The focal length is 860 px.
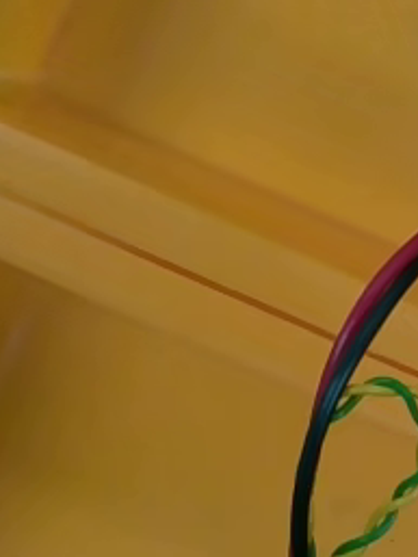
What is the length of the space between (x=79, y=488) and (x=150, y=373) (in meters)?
0.046

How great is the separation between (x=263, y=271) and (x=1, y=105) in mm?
84

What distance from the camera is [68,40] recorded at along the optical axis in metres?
0.269

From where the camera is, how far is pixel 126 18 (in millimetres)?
267

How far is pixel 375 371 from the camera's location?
212 mm

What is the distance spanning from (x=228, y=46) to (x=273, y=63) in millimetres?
15

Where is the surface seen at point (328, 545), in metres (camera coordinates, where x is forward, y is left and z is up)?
(0.291, -0.040, -0.088)

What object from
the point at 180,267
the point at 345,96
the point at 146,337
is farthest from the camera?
the point at 146,337

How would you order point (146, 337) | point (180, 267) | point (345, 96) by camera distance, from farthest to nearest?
1. point (146, 337)
2. point (345, 96)
3. point (180, 267)

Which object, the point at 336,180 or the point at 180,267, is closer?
the point at 180,267

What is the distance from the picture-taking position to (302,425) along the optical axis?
0.285m

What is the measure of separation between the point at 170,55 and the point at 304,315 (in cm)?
10.3

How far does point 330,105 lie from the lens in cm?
26.3

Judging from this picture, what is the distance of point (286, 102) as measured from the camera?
0.870ft

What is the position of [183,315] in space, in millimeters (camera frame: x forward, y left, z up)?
(215, 6, -9)

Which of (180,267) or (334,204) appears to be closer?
(180,267)

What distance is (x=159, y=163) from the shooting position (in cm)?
25.1

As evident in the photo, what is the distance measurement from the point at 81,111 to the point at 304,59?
7.2 centimetres

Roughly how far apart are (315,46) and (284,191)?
4.7 cm

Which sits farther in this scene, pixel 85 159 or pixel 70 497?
pixel 70 497

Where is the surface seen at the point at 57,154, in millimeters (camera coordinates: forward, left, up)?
(213, 37, 31)

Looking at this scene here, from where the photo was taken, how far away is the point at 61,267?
0.217 metres

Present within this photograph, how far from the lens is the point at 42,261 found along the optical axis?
21.7cm
